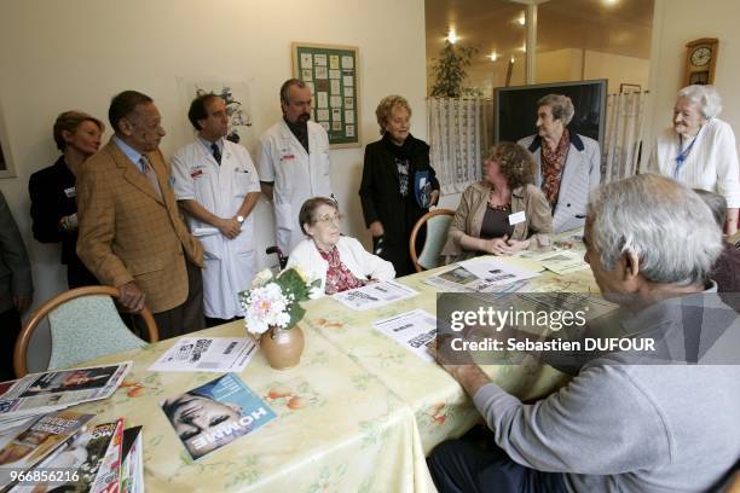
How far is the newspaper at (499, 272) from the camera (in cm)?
189.8
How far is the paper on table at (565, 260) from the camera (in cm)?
200.2
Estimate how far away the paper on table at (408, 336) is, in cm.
136.9
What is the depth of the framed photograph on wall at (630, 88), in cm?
430.5
